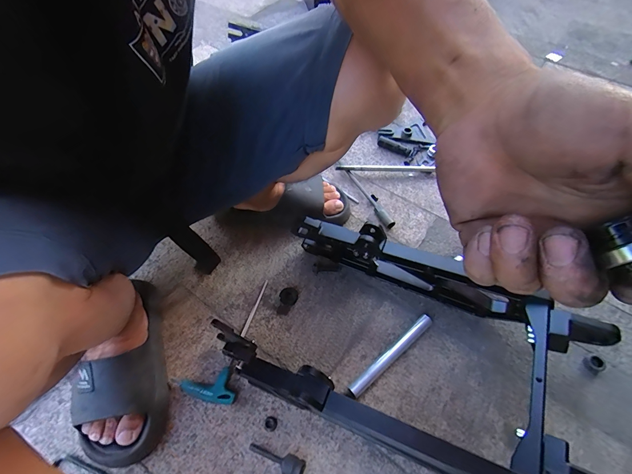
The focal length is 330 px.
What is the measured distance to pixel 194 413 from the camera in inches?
18.14

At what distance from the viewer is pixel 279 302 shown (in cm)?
54.8

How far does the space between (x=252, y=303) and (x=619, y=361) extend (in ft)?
1.858

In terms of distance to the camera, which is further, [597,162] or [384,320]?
[384,320]

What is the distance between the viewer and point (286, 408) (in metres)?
0.464

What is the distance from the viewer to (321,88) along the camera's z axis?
274 mm

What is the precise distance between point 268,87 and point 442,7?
0.164 meters

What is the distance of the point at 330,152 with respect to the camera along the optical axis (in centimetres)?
35.1

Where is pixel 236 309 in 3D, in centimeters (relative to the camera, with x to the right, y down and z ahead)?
(-13.1, 12.0, 54.0)

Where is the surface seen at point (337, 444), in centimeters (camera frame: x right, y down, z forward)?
(2.9, 27.9, 44.0)

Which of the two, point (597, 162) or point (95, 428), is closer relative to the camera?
point (597, 162)

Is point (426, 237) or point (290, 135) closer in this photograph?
point (290, 135)

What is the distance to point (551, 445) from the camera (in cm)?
34.4

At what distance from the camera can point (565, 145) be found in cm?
13.2

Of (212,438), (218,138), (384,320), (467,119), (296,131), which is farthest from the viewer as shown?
(384,320)

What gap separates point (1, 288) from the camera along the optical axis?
0.491 ft

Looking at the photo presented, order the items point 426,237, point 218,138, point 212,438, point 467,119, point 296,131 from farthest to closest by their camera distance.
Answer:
point 426,237 > point 212,438 > point 218,138 > point 296,131 > point 467,119

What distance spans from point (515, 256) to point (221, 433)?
457mm

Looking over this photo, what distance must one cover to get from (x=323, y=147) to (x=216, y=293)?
33.9 cm

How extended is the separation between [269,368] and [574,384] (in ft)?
1.445

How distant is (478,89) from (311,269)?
44.7cm

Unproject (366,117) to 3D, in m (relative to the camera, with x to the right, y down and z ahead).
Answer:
(0.046, -0.109, 0.298)

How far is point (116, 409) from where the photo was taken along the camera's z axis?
0.421 meters
